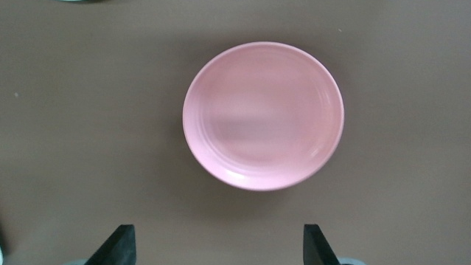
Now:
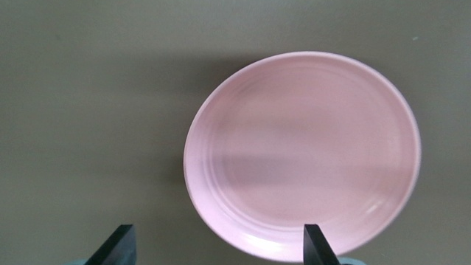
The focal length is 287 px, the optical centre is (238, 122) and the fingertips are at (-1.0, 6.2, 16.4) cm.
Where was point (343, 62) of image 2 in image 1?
[288, 49]
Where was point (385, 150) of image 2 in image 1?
[322, 112]
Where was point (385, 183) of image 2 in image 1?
[323, 134]
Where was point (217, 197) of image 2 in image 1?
[208, 146]
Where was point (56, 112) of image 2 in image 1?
[90, 87]
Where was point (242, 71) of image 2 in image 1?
[219, 56]
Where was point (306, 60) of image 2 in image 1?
[263, 47]
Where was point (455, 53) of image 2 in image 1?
[368, 40]
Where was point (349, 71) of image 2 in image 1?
[293, 55]
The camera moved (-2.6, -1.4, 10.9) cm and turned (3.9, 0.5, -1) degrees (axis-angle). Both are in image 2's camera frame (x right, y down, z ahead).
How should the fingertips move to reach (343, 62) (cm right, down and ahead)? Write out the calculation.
Match in image 1: (288, 49)
Lens distortion: small
Without the rotation = (288, 49) rotated by (-3.9, -0.5, 1) degrees = (286, 70)
Disparity in x = 286 - 343 = -57 px
Pixels from centre = 286 - 238 = 48 px
Depth = (focal length * move right - pixels from centre * move ahead) / disparity = (287 * (-2.6) - 48 * 10.9) / (-57) = (-746.2 - 523.2) / (-57) = -1269.4 / (-57) = 22.3 cm
Right of the camera = (x - centre x) * depth / focal length = (343 - 238) * 22.3 / 287 = 8.2 cm
Down from the camera = (y - centre y) * depth / focal length = (62 - 122) * 22.3 / 287 = -4.7 cm
Offset = (right, down, depth) - fingertips = (8.2, -4.7, 22.3) - (-1.0, 6.2, 16.4) = (9.2, -10.9, 5.9) cm
Between the fingers? no
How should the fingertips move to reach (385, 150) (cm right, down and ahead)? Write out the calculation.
Match in image 1: (322, 112)
Lens distortion: small
Without the rotation = (322, 112) rotated by (-3.9, -0.5, 1) degrees = (319, 133)
Disparity in x = 319 - 385 = -66 px
Pixels from centre = 319 - 238 = 81 px
Depth = (focal length * move right - pixels from centre * move ahead) / disparity = (287 * (-2.6) - 81 * 10.9) / (-66) = (-746.2 - 882.9) / (-66) = -1629.1 / (-66) = 24.7 cm
Right of the camera ~ 12.8 cm
Down from the camera ~ 2.5 cm
Offset = (right, down, depth) - fingertips = (12.8, 2.5, 24.7) - (-1.0, 6.2, 16.4) = (13.8, -3.7, 8.3) cm
Between the fingers? no
